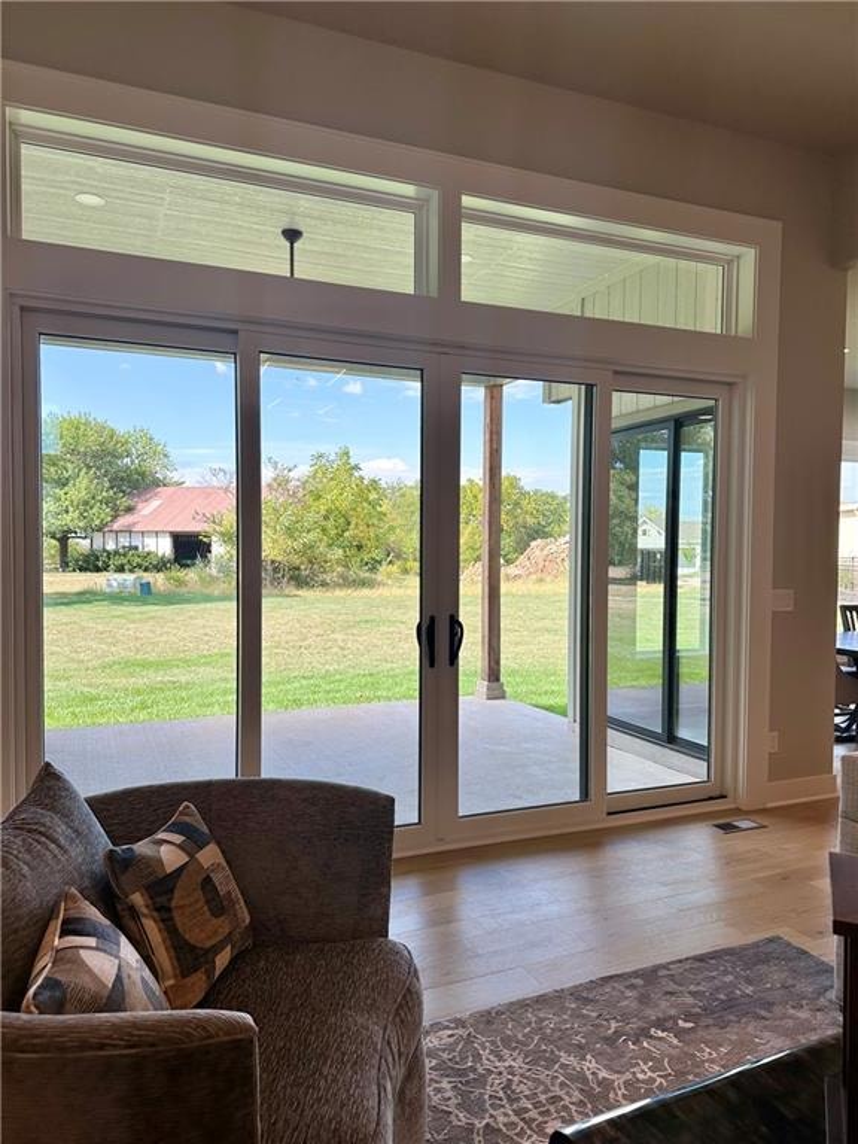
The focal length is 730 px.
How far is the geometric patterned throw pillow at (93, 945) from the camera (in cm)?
111.3
